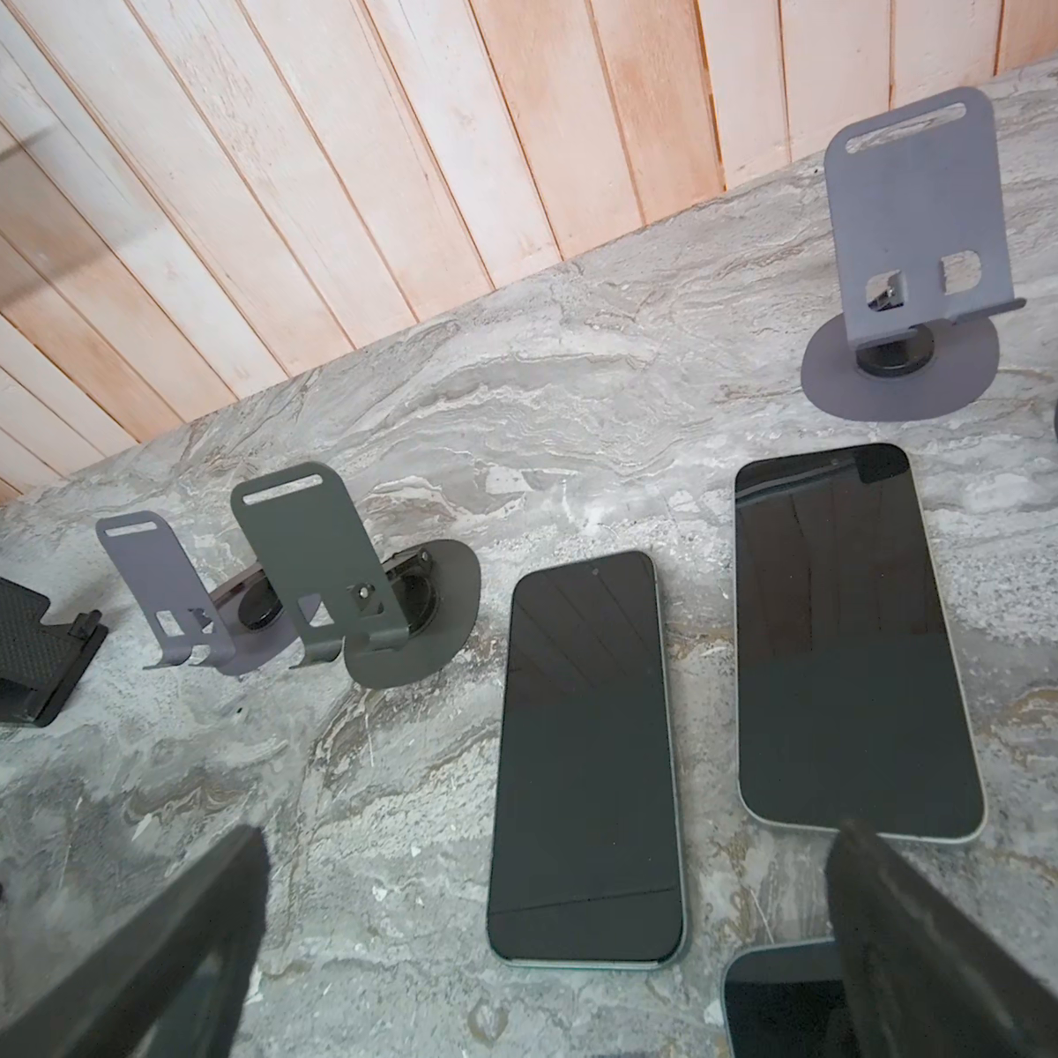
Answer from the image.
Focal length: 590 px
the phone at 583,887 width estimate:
70 millimeters
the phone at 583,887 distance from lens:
203 millimeters
